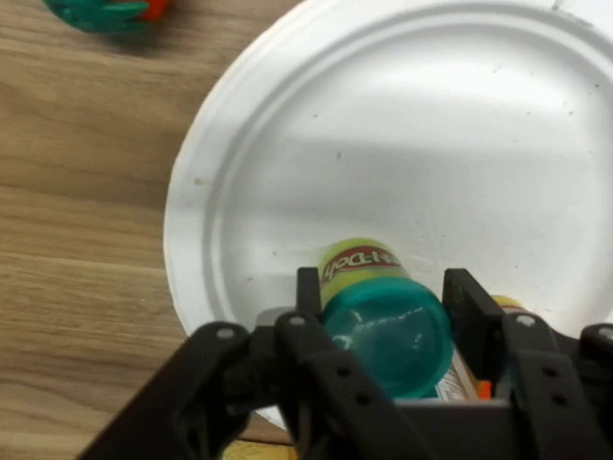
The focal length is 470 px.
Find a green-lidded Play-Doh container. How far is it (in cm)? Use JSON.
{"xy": [389, 333], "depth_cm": 15.7}
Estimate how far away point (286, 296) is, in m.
0.213
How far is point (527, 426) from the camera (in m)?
0.083
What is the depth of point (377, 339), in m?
0.157
